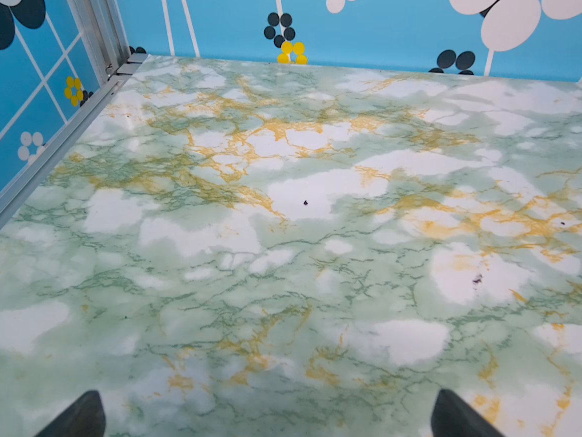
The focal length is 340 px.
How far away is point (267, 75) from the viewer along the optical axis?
371 millimetres

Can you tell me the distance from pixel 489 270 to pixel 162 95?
32.4cm

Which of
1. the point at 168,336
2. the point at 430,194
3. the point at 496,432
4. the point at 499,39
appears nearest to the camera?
the point at 496,432

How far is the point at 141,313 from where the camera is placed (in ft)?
0.625

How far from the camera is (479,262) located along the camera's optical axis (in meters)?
0.224

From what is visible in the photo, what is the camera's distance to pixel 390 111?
331mm

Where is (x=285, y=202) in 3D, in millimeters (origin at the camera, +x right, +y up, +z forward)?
(-4, 12, 251)

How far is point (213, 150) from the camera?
288 mm

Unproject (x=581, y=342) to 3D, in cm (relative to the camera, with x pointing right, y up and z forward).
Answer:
(15.4, -6.2, 19.3)

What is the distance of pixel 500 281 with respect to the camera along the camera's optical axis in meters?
0.215

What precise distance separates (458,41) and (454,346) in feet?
1.139

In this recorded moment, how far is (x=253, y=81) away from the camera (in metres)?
0.362

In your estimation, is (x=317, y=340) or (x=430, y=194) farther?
(x=430, y=194)

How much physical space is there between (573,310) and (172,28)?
46.6cm

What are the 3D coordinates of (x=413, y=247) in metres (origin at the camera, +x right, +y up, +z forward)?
(0.080, -0.017, 0.229)

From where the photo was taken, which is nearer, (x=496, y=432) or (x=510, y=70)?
(x=496, y=432)

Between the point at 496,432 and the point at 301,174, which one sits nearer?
the point at 496,432

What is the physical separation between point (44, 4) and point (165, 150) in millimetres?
223

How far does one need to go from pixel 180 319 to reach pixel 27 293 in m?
0.099

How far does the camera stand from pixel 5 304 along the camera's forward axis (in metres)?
0.190

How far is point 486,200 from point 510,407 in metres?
0.136

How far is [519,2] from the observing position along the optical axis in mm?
371

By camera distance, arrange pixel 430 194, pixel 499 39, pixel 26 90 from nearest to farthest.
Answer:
pixel 430 194 → pixel 26 90 → pixel 499 39
